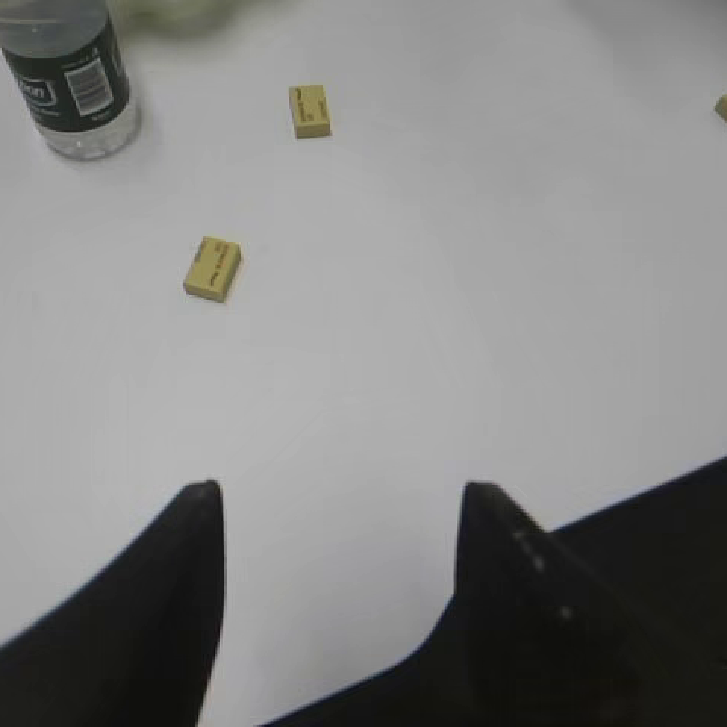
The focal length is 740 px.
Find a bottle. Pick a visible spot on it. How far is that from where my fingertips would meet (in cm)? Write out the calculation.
Where the fingertips would meet: at (339, 555), depth: about 12.0 cm
Bottle: at (65, 76), depth: about 38.6 cm
Ahead = object depth - fingertip depth = 38.6 - 12.0 = 26.6 cm
Right of the fingertips: about -13.5 cm
Down from the fingertips: about -16.9 cm
Total distance = sqrt(ahead^2 + right^2 + down^2) = sqrt(26.6^2 + (-13.5)^2 + (-16.9)^2) = 34.3 cm
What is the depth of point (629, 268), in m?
0.411
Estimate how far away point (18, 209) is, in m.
0.426
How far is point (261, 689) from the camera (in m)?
0.311
